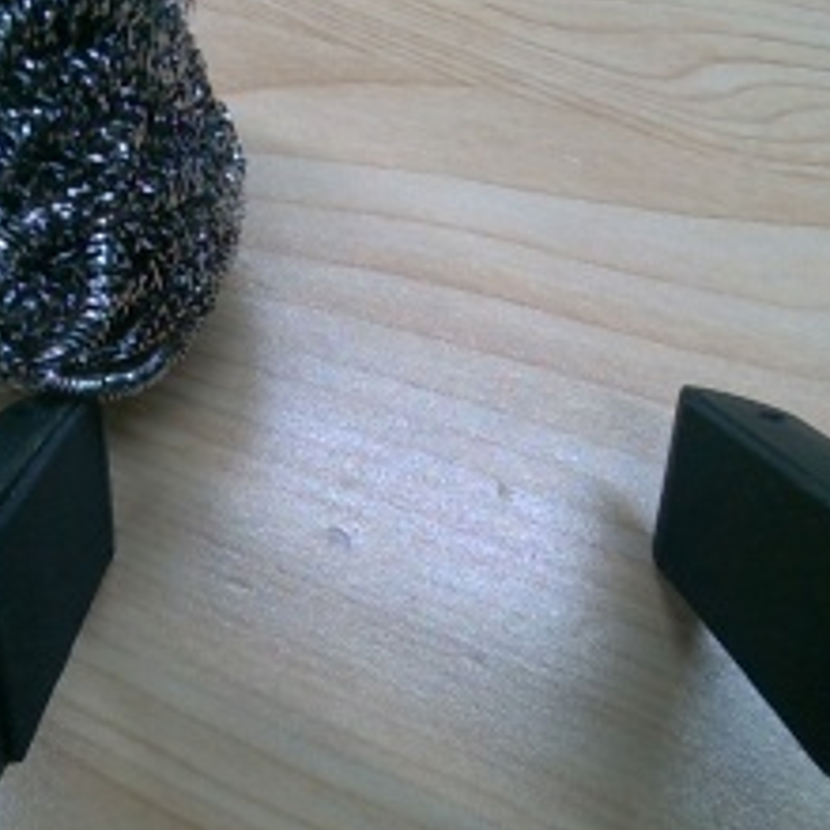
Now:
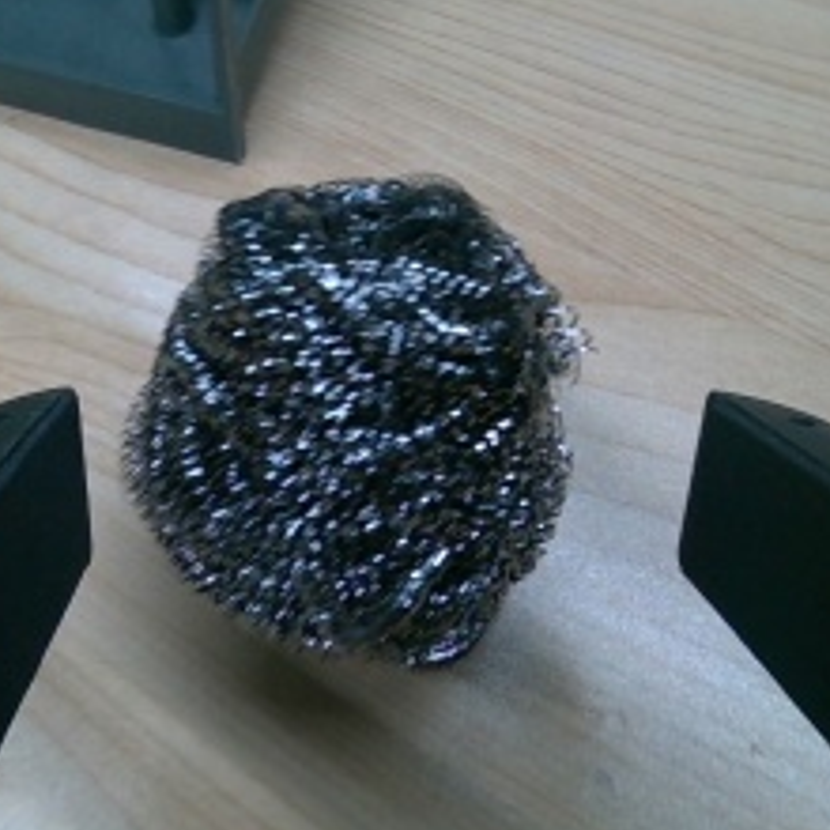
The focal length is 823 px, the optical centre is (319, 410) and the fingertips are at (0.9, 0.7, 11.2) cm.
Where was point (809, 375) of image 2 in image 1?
[554, 131]
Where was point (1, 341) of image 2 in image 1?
out of view
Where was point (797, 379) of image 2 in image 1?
[542, 135]
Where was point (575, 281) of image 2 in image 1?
[311, 65]
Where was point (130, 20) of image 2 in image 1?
out of view
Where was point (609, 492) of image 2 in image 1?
[343, 256]
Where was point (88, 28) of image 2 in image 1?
out of view
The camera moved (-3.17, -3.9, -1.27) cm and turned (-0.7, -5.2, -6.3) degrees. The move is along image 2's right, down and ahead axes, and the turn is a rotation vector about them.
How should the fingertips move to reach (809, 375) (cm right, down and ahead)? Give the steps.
In image 1: (554, 131)
Lens distortion: small
With the camera's turn undone = (554, 131) rotated by (0.7, 5.2, 6.3) degrees = (670, 143)
Parallax in y = 143 - 375 = -232 px
Pixels from centre = 143 - 410 = -267 px
Depth = (focal length × move down - pixels from centre × move ahead) / parallax = (823 × (-3.9) - (-267) × (-1.27)) / (-232) = (-3209.7 - 339.09) / (-232) = -3548.79 / (-232) = 15.3 cm
Right of the camera = (x - centre x) × depth / focal length = (809 - 319) × 15.3 / 823 = 9.1 cm
Down from the camera = (y - centre y) × depth / focal length = (375 - 410) × 15.3 / 823 = -0.7 cm
From the fingertips = (right, down, depth) - fingertips = (9.1, -0.7, 15.3) - (0.9, 0.7, 11.2) = (8.2, -1.4, 4.1) cm
Is that point where the fingertips would close? no
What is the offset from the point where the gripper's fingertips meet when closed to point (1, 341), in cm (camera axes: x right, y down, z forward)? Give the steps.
In image 1: out of view, so can't triangulate
Depth ≈ 15.9 cm
Right of the camera = (x - centre x) × depth / focal length = (1 - 319) × 15.9 / 823 = -6.1 cm
Down from the camera = (y - centre y) × depth / focal length = (341 - 410) × 15.9 / 823 = -1.3 cm
From the fingertips = (right, down, depth) - fingertips = (-6.1, -1.3, 15.9) - (0.9, 0.7, 11.2) = (-7.0, -2.0, 4.7) cm
Is that point where the fingertips would close? no
